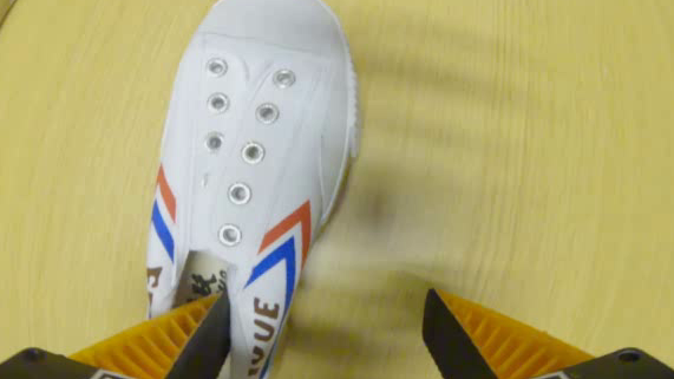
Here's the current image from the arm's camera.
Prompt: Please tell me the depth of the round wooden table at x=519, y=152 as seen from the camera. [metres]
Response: Approximately 0.182 m.

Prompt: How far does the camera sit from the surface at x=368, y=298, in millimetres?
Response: Approximately 170 mm.

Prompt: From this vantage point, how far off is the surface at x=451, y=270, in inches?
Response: Approximately 6.8 in.

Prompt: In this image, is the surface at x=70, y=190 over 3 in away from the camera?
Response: Yes.

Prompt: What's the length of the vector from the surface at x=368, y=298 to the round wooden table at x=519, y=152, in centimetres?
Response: Approximately 11.3 cm.

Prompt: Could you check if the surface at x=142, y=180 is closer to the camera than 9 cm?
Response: No.

